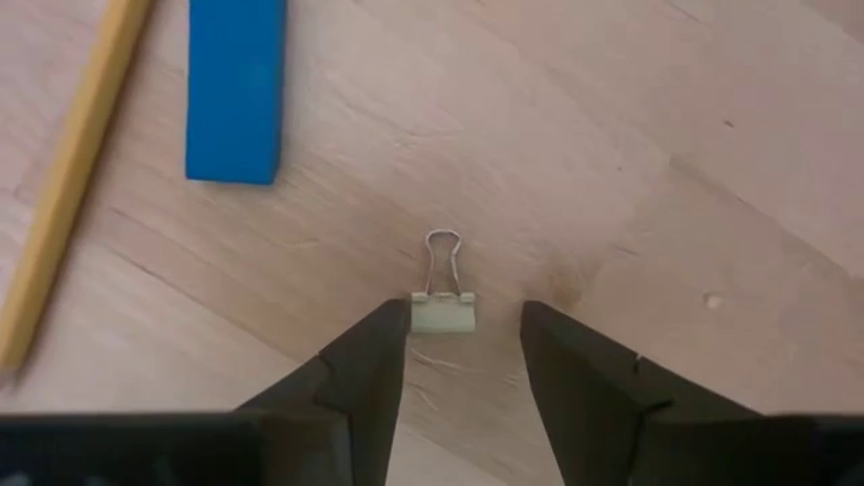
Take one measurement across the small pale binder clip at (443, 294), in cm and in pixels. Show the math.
True span ≈ 2.5 cm
Edges: (443, 230), (443, 332)
Apparent span = 332 - 230 = 102 px
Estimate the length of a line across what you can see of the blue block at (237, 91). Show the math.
True span ≈ 2.1 cm
Edges: (187, 90), (282, 92)
Apparent span = √((282 - 187)² + (92 - 90)²) = 95 px
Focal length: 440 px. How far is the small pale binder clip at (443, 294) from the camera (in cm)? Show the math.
Distance = focal length · true span / apparent span = 440 · 2.5 / 102 = 10.8 cm
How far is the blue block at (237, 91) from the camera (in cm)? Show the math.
Distance = focal length · true span / apparent span = 440 · 2.1 / 95 = 9.7 cm
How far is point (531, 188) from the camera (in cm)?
10.7
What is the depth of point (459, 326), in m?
0.108
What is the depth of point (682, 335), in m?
0.111
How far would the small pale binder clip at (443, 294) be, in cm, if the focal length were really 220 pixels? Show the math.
Distance = focal length · true span / apparent span = 220 · 2.5 / 102 = 5.4 cm
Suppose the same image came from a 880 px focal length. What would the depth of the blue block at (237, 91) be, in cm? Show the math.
Distance = focal length · true span / apparent span = 880 · 2.1 / 95 = 19.5 cm
